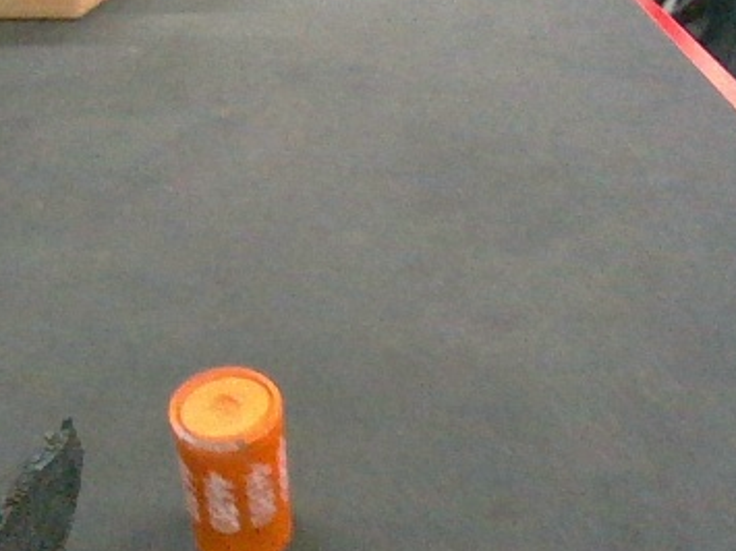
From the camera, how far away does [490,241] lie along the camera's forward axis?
0.622 m

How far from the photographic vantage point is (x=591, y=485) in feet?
1.368

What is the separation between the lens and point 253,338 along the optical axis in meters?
0.511

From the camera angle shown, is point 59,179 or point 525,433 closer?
point 525,433

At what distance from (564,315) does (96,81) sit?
622 millimetres

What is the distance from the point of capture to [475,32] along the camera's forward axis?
106.2 cm

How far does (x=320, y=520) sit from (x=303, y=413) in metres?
0.077

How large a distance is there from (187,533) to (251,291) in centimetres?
20.8

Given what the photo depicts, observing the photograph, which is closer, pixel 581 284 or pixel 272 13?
pixel 581 284

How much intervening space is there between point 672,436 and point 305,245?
283mm

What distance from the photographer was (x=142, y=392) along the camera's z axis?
46.5 centimetres

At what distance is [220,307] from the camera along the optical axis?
540mm

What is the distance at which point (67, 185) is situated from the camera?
696mm

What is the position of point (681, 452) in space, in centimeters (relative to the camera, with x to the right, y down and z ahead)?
(16.0, 9.2, 43.8)

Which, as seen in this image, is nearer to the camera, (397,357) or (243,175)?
(397,357)

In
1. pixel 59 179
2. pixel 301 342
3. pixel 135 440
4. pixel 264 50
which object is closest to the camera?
pixel 135 440

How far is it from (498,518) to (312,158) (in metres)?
0.428

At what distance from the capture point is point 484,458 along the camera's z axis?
43.0cm

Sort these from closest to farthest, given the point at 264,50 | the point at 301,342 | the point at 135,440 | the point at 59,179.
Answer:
1. the point at 135,440
2. the point at 301,342
3. the point at 59,179
4. the point at 264,50

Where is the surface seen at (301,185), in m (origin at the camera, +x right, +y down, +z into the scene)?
(-0.057, -0.076, 0.700)

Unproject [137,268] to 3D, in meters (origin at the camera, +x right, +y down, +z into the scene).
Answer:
(-0.164, -0.005, 0.581)

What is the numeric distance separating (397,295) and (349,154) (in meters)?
0.237

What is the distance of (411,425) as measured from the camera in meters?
0.448
